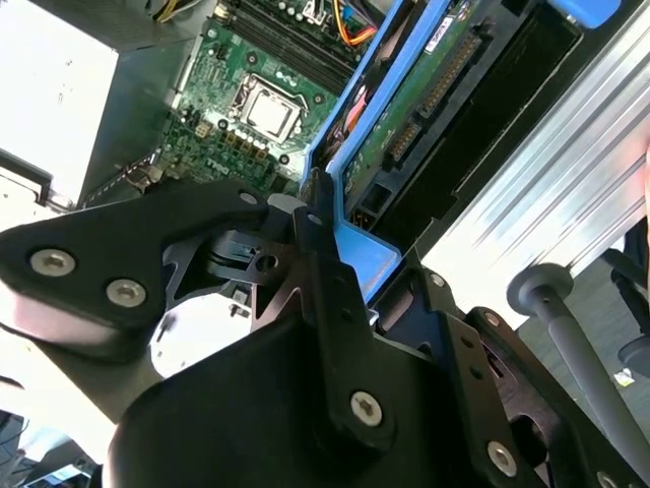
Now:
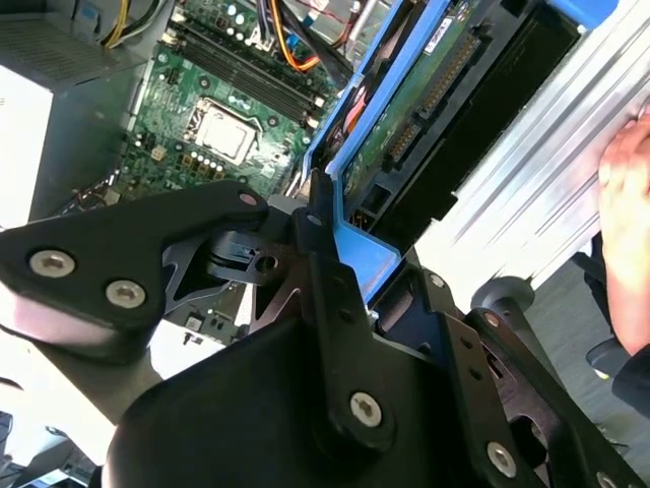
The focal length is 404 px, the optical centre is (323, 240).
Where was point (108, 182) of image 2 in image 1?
[149, 160]
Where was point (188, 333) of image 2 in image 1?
[235, 305]
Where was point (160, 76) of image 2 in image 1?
[209, 51]
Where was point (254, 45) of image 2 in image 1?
[306, 19]
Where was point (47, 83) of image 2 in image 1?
[112, 43]
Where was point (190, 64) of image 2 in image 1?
[239, 39]
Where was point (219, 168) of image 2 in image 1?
[262, 146]
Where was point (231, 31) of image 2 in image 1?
[282, 5]
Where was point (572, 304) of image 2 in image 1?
[592, 308]
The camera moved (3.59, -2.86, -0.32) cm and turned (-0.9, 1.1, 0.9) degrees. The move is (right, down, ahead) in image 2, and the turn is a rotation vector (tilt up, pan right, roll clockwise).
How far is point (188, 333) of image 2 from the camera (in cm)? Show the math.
Same point in image 1: (235, 305)
Lens distortion: small
Corrected for the turn = (235, 305) rotated by (0.9, -1.1, -0.9) degrees = (228, 300)
Disparity in x = 228 - 188 = 40 px
Pixels from centre = 228 - 323 = -95 px
Depth = (focal length · move right - pixels from centre · move ahead) / disparity = (404 · 3.59 - (-95) · (-0.32)) / 40 = (1450.36 - 30.4) / 40 = 1419.96 / 40 = 35.5 cm
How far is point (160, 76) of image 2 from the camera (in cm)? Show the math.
Same point in image 1: (209, 51)
Lens distortion: small
Corrected for the turn = (209, 51) rotated by (0.9, -1.1, -0.9) degrees = (197, 44)
Disparity in x = 197 - 160 = 37 px
Pixels from centre = 197 - 323 = -126 px
Depth = (focal length · move right - pixels from centre · move ahead) / disparity = (404 · 3.59 - (-126) · (-0.32)) / 37 = (1450.36 - 40.32) / 37 = 1410.04 / 37 = 38.1 cm
